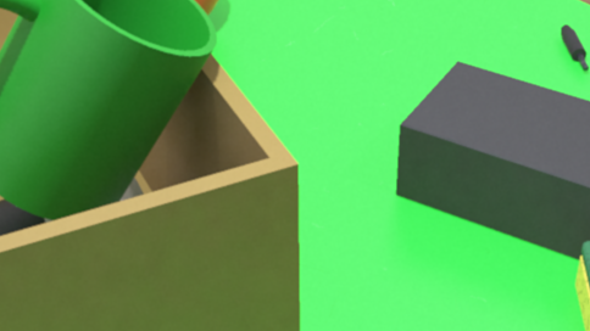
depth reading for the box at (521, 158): 21.0 inches
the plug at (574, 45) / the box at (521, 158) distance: 6.4 inches
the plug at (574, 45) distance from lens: 26.5 inches
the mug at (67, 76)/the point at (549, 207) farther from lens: the point at (549, 207)
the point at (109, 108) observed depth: 16.7 inches
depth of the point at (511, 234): 21.9 inches
